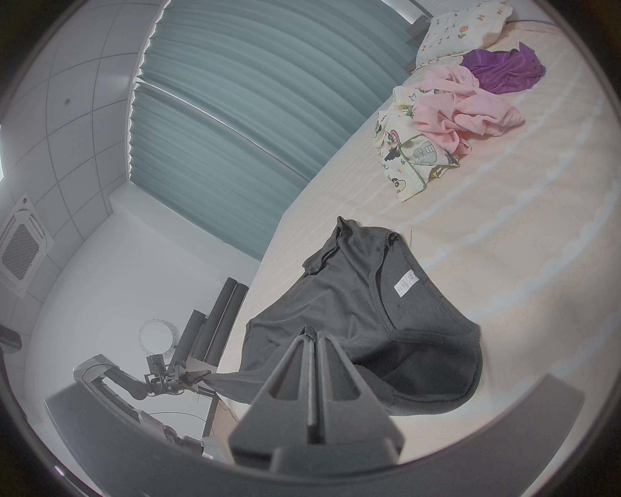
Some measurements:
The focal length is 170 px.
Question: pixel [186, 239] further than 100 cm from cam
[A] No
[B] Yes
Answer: B

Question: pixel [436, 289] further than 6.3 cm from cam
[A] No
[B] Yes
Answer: B

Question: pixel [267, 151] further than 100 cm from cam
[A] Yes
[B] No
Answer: A

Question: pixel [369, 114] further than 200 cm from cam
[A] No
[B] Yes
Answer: A

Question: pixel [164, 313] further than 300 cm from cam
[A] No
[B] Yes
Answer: A

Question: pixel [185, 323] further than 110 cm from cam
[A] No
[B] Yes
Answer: B

